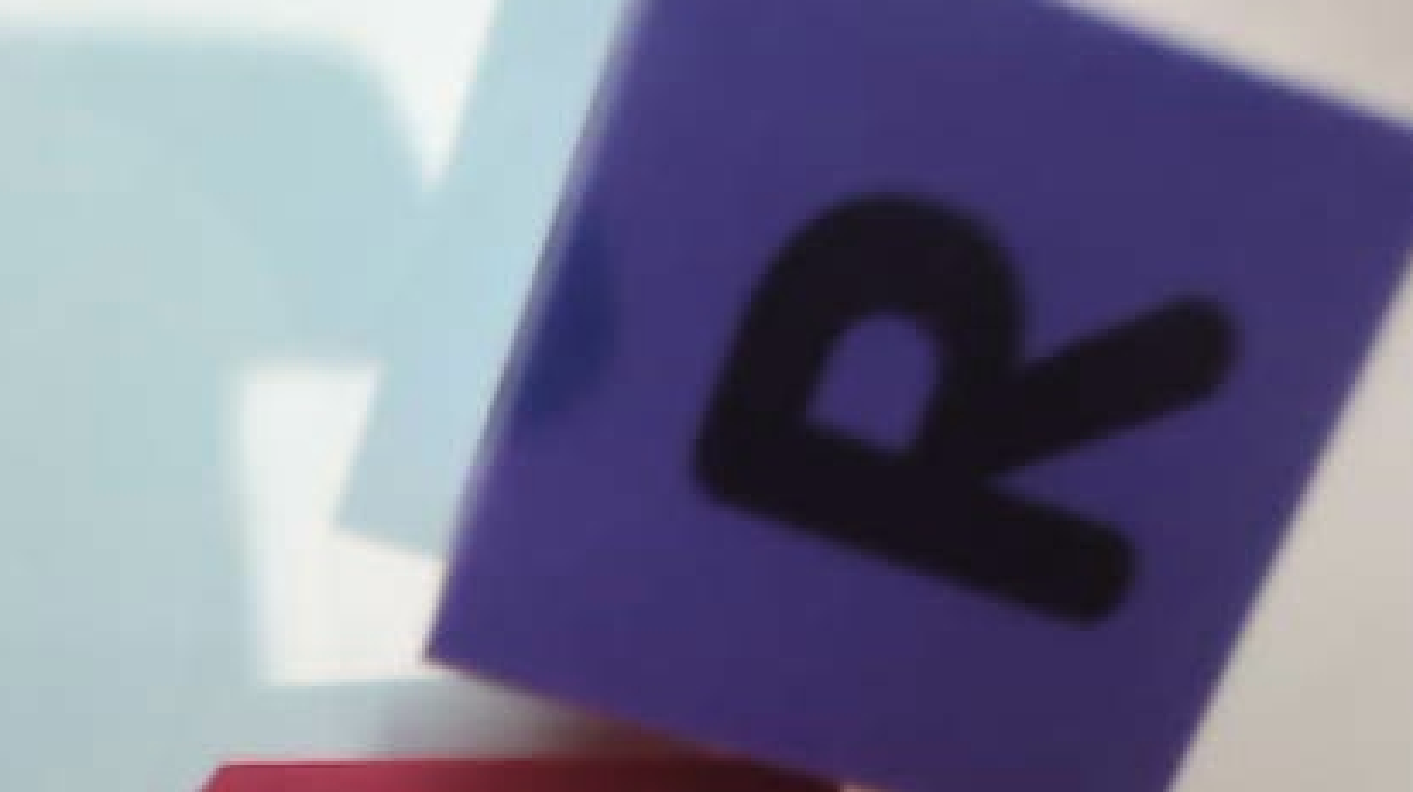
Query: Check whether the width of the purple block at (x=955, y=306) is under 10 centimeters.
(A) Yes
(B) No
Result: A
